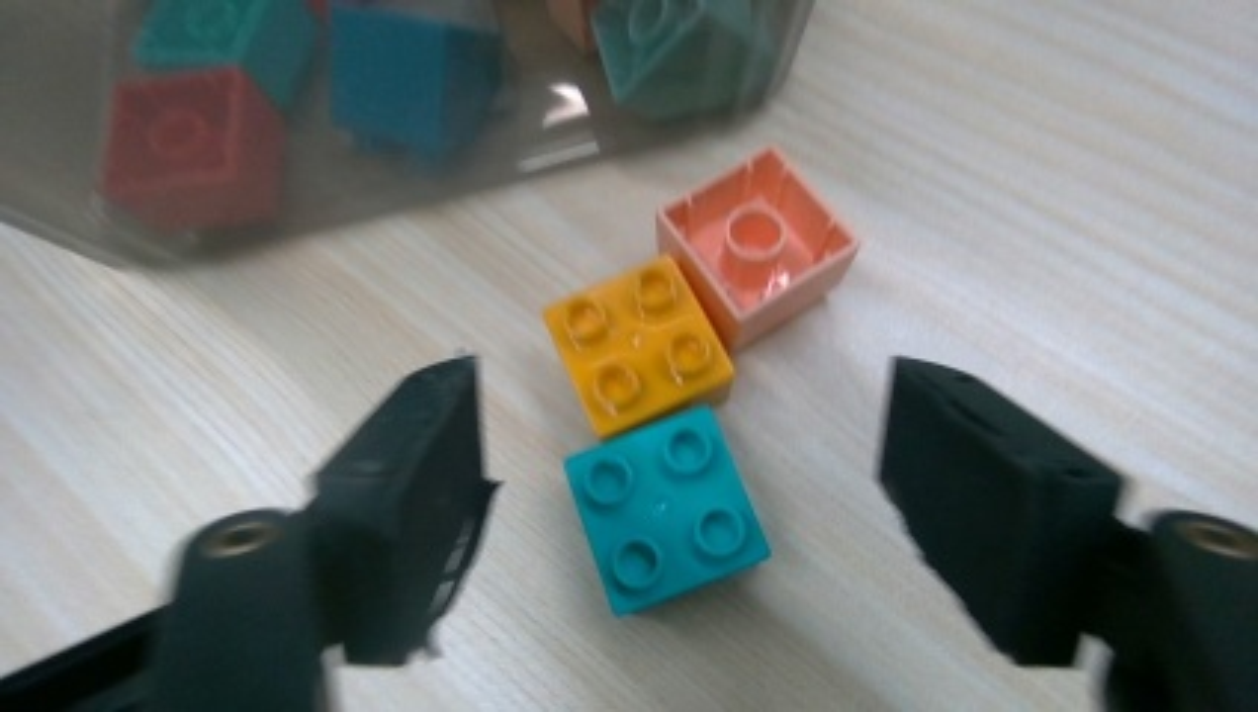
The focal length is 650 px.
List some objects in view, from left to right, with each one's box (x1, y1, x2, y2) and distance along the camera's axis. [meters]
yellow toy block: [543, 255, 736, 439]; 0.136 m
blue toy block: [564, 406, 771, 617]; 0.124 m
blue toy block: [593, 0, 777, 119]; 0.148 m
red toy block: [656, 151, 860, 350]; 0.144 m

